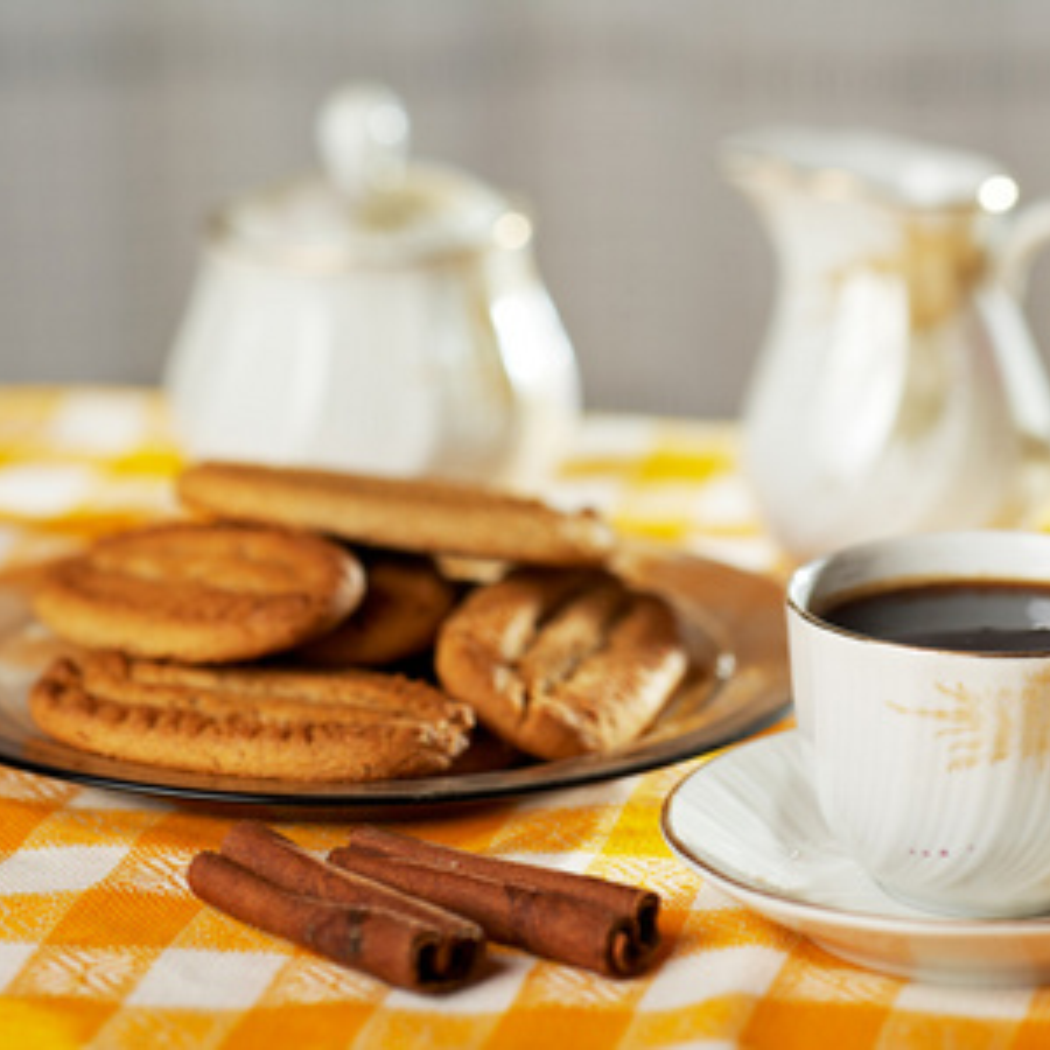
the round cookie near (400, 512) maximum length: 11 centimeters
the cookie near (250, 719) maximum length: 10 centimeters
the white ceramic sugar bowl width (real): 11 centimeters
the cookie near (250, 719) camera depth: 73 centimeters
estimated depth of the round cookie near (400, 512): 79 centimeters
